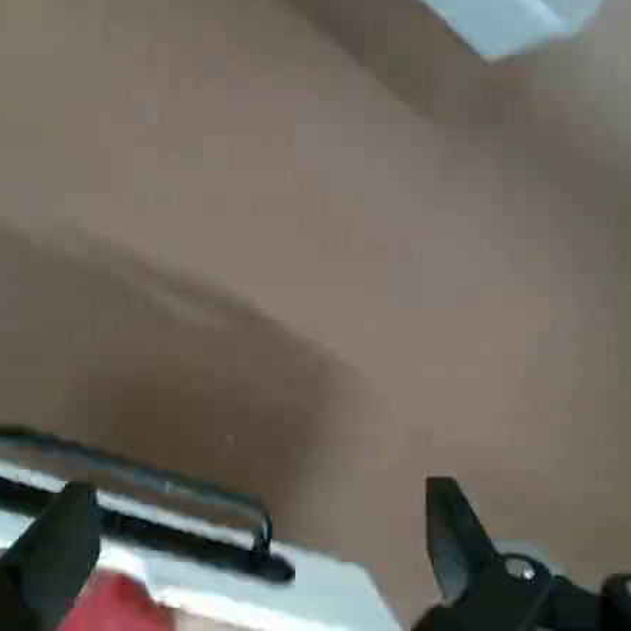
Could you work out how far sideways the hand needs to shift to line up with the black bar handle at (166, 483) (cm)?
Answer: left by 6.8
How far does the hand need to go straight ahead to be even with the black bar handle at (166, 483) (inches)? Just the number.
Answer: 6.3
